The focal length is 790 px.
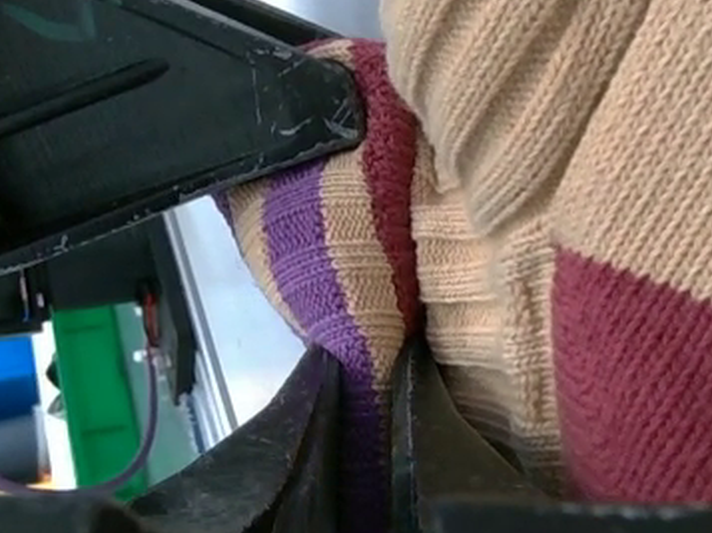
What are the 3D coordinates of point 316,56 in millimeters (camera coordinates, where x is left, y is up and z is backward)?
(7, 37, -139)

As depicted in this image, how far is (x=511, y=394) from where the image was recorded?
0.384 feet

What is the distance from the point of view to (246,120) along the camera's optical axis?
14.2cm

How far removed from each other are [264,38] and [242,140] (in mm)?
18

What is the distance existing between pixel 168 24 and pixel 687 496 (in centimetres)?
11.0

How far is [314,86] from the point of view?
0.452 feet

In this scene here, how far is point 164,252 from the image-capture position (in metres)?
0.466

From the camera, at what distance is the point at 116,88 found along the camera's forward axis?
0.466 feet

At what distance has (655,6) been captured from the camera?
0.085 meters

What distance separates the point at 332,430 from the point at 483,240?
37 millimetres

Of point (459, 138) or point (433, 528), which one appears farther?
point (459, 138)

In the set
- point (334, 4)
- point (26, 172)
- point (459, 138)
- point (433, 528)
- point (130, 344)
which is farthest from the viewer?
point (130, 344)

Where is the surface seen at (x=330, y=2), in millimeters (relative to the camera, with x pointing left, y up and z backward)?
(6, 64, -189)

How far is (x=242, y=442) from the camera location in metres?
0.094

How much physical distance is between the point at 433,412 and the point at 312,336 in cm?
3.9

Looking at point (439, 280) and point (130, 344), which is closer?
point (439, 280)

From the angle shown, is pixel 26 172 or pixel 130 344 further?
pixel 130 344

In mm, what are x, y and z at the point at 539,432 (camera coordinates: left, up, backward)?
(-26, -24, -111)

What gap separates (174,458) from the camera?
0.558 m

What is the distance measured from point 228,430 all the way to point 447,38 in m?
0.306

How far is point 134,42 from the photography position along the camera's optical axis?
0.456ft

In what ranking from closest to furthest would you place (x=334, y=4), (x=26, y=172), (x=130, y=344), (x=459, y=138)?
(x=459, y=138) → (x=26, y=172) → (x=334, y=4) → (x=130, y=344)

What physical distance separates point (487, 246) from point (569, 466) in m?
0.034
